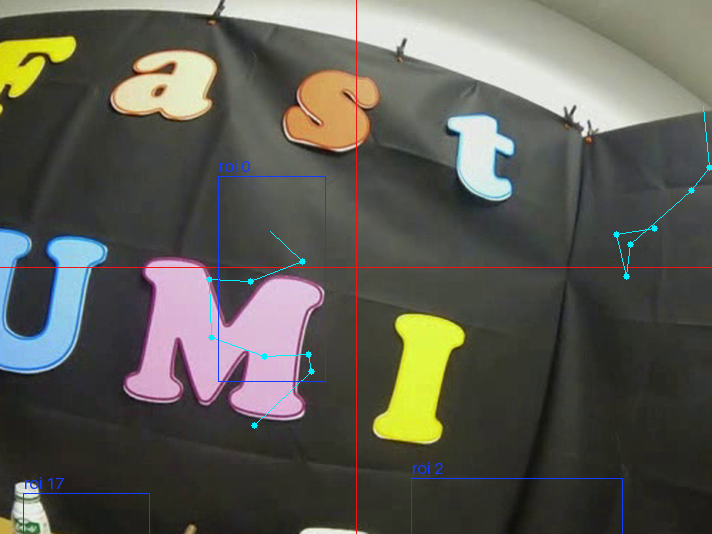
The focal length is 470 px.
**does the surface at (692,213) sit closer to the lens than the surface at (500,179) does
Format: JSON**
{"result": true}

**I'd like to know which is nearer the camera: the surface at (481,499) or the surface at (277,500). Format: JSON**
{"result": "surface at (277,500)"}

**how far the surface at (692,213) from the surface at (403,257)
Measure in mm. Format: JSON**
{"result_mm": 754}

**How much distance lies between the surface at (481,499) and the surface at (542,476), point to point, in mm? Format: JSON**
{"result_mm": 170}

